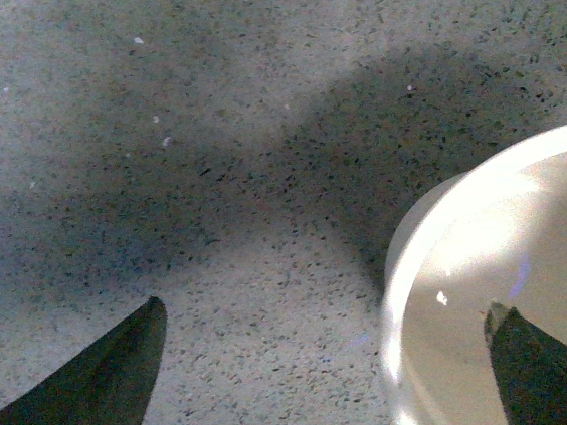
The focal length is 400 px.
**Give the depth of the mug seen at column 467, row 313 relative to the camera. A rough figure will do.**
0.16 m

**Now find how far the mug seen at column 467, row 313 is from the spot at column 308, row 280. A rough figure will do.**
0.07 m

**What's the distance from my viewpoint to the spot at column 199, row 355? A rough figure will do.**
0.18 m

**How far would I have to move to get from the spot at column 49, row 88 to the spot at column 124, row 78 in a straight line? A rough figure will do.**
0.04 m

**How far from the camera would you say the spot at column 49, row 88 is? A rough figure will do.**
0.19 m

